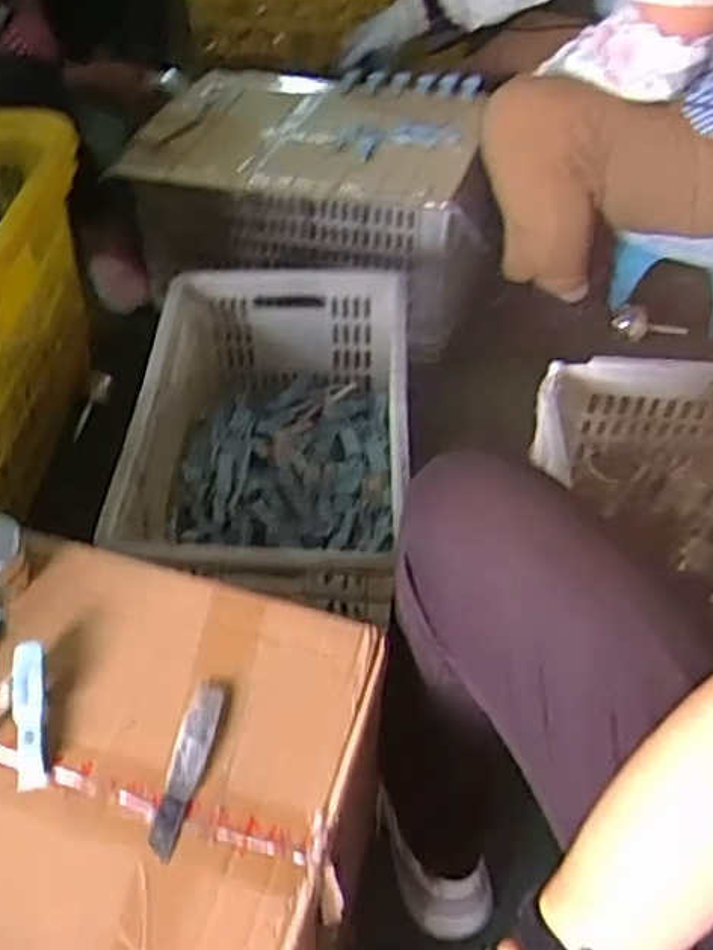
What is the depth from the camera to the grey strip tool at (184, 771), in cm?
61.9
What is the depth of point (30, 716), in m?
0.645
